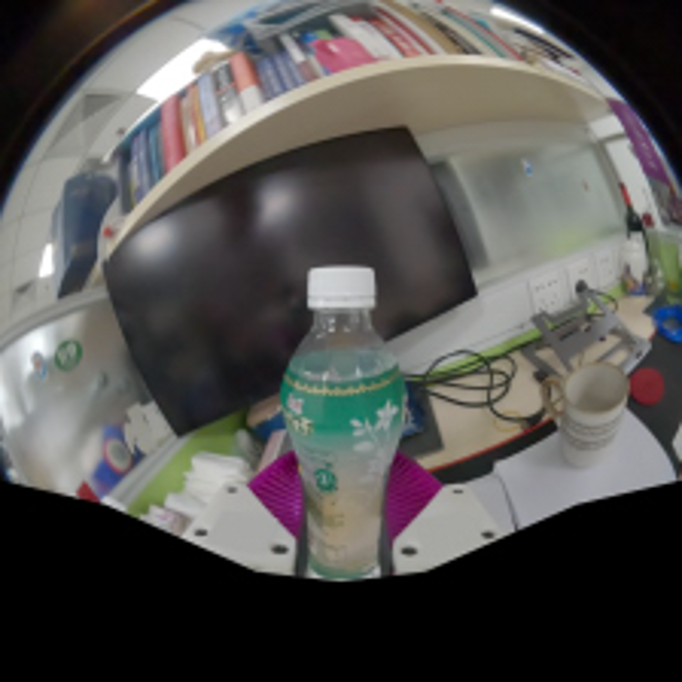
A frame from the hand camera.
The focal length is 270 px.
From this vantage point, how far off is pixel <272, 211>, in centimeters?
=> approximately 32.4cm
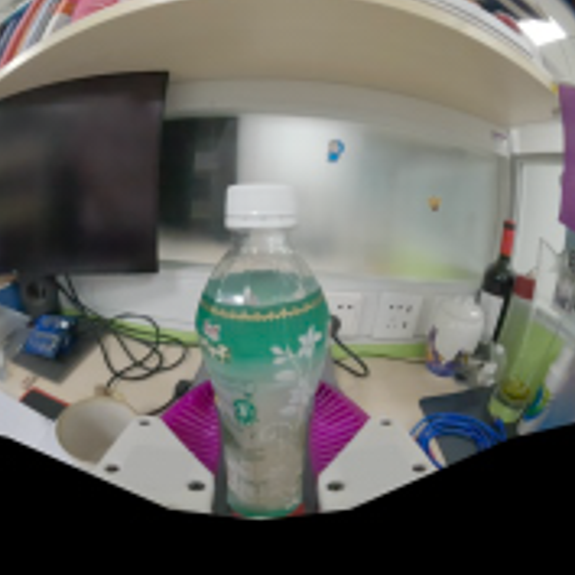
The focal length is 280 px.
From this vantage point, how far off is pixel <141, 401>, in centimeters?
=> approximately 34.3cm
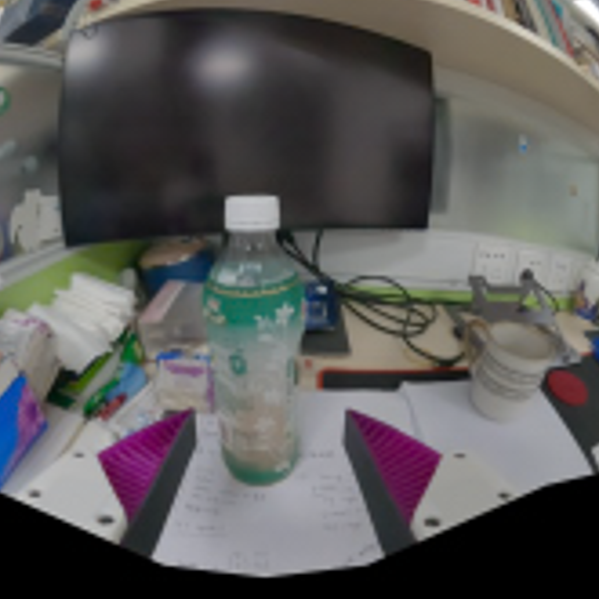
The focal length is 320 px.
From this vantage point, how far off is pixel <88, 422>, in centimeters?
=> approximately 24.2cm
